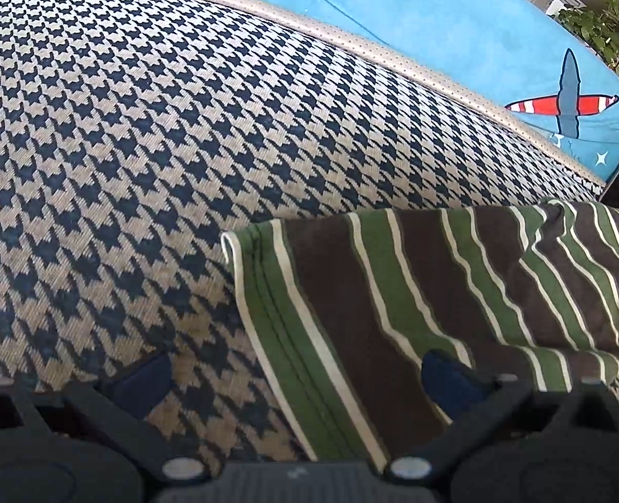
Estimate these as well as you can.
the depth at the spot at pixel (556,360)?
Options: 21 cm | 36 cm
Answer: 21 cm
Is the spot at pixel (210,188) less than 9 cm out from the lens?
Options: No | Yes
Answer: No
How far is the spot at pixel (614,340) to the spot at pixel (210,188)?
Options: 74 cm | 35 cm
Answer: 35 cm
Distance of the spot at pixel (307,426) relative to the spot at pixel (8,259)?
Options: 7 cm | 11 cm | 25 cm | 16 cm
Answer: 16 cm
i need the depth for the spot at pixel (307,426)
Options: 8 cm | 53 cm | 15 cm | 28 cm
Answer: 15 cm
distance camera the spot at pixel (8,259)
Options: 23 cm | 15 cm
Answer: 15 cm
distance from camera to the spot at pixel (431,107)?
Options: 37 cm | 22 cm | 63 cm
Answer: 37 cm
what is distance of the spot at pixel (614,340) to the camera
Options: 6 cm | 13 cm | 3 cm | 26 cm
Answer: 26 cm
